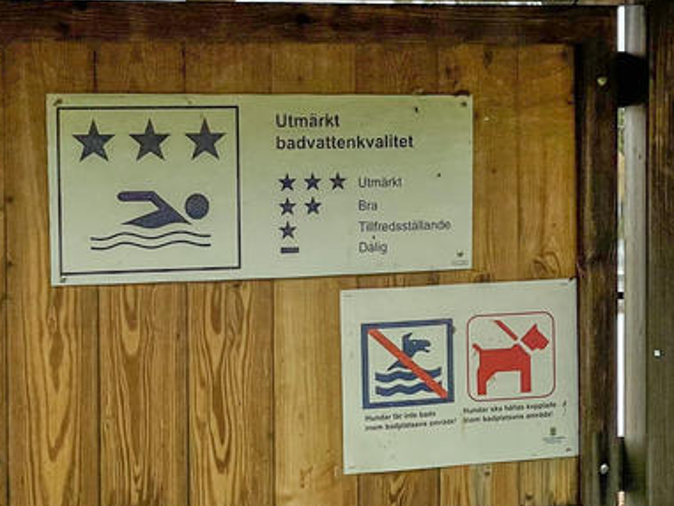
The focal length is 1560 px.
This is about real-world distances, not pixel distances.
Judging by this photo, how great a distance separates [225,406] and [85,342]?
0.96 feet

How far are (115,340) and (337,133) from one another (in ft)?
1.93

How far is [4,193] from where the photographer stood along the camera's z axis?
300 centimetres

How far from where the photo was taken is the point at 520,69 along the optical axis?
10.5 feet

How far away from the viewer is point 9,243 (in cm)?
301

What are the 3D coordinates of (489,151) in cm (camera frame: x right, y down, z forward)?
(31, -21, 320)

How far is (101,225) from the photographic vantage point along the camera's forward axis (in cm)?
304

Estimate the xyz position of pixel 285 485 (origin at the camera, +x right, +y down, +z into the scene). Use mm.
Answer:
(-98, 459, 3131)

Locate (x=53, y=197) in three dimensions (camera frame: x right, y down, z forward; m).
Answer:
(-0.53, -0.11, 3.02)

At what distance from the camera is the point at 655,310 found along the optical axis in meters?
3.14

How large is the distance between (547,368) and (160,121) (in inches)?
36.5

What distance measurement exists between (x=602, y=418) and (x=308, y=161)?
818 millimetres

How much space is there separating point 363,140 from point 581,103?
464 millimetres

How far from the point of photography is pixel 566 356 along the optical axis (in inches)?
127

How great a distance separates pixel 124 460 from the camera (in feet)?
10.1

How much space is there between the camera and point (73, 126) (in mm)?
3028

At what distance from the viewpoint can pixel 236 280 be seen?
3102 mm

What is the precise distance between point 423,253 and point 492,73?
398mm
